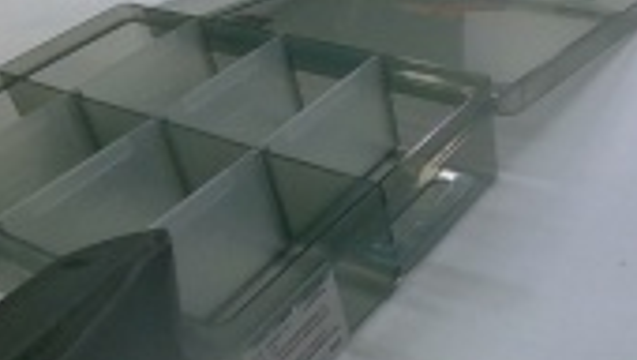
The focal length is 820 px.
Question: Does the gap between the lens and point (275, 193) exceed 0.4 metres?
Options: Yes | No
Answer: No

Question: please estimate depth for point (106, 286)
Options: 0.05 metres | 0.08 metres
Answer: 0.08 metres

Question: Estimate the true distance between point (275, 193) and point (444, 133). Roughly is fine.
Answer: 0.06 metres

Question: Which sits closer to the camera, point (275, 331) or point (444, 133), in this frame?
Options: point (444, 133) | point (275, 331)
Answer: point (275, 331)

